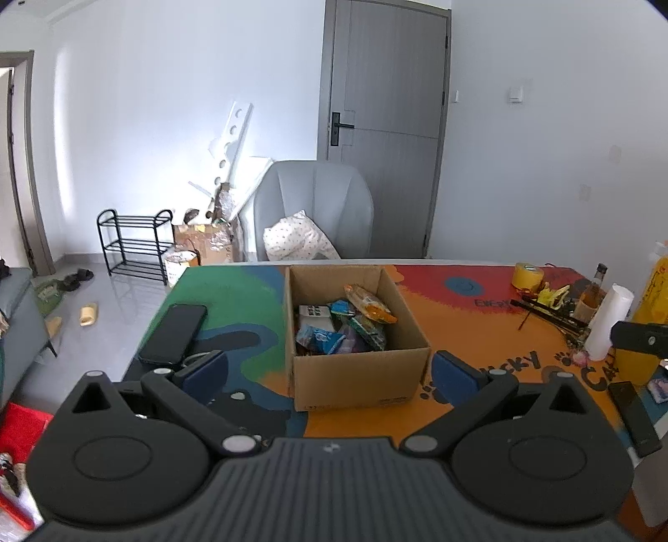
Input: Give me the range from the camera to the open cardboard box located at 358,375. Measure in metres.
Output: Looks like 0.332 metres.
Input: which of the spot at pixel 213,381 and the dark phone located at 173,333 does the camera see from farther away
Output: The dark phone located at 173,333 is further.
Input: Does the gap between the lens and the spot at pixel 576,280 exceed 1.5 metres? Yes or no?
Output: no
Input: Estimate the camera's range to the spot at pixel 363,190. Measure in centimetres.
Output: About 120.1 centimetres.
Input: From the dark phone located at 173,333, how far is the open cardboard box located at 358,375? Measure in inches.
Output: Best guess: 12.4 inches.
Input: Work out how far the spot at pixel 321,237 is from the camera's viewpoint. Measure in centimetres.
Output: I'd estimate 122.8 centimetres.
